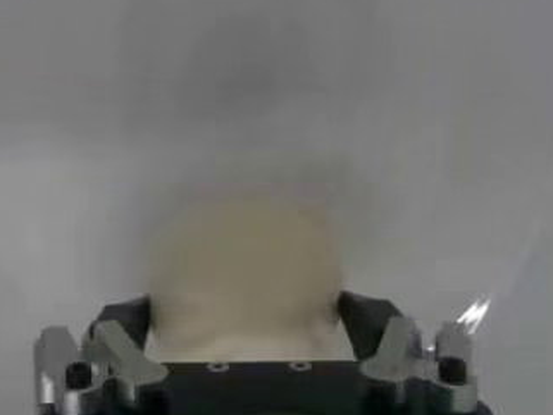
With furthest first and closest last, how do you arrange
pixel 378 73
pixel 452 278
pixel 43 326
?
pixel 452 278 > pixel 378 73 > pixel 43 326

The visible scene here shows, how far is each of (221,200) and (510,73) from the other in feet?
0.45

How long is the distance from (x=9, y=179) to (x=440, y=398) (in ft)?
0.52

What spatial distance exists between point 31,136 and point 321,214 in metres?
0.12

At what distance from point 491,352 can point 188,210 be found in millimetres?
162

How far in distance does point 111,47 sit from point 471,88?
0.15 m

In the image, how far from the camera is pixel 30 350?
0.697 feet

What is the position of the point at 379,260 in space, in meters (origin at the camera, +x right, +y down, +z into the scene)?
(0.044, 0.023, 0.252)

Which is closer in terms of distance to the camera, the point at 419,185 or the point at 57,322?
the point at 57,322

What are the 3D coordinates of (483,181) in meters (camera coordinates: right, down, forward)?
(0.091, -0.012, 0.262)

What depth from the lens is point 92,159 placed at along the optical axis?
20.8 cm

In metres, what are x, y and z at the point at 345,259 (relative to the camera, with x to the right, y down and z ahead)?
(0.028, 0.021, 0.245)

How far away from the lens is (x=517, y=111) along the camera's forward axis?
0.26m

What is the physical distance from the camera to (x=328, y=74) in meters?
0.23

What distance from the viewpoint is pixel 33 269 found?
208mm

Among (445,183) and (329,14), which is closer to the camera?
(329,14)

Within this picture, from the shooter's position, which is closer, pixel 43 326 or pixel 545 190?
pixel 43 326

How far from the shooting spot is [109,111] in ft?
0.68

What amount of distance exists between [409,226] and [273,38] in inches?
3.91

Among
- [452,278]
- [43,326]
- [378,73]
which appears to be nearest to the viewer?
[43,326]

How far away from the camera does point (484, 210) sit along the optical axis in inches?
10.43

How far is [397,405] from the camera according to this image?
155 millimetres

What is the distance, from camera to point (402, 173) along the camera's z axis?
0.25 meters
